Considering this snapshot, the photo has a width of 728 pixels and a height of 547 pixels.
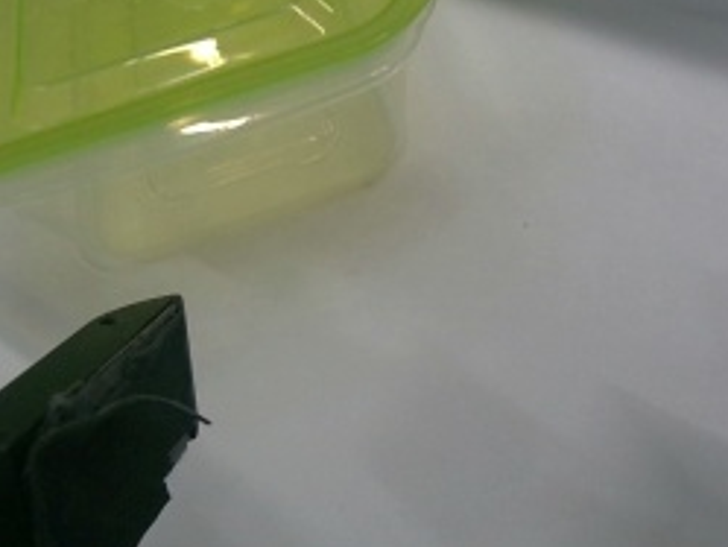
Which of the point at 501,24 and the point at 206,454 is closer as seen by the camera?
the point at 206,454

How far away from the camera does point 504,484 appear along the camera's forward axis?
4.66 inches

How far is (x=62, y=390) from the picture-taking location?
6.7 centimetres

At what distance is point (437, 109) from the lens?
17.0 centimetres

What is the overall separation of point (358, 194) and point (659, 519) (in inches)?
3.89

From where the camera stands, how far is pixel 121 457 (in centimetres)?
7.2

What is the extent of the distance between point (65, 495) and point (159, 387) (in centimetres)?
1.9

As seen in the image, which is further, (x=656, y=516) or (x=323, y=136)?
(x=323, y=136)

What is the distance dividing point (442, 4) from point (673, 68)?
70 millimetres

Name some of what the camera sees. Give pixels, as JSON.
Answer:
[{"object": "box", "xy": [147, 65]}]

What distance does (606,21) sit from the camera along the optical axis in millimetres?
173

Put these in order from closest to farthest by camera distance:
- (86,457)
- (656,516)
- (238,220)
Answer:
(86,457)
(656,516)
(238,220)

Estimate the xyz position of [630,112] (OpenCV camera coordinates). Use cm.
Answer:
(6.8, -4.1, 15.6)

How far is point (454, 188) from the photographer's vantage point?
0.511ft

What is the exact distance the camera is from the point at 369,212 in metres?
0.157

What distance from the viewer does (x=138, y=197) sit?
176 mm

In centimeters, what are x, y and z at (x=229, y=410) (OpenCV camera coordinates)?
(-2.8, 2.9, 13.9)

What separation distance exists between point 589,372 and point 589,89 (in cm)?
8.0
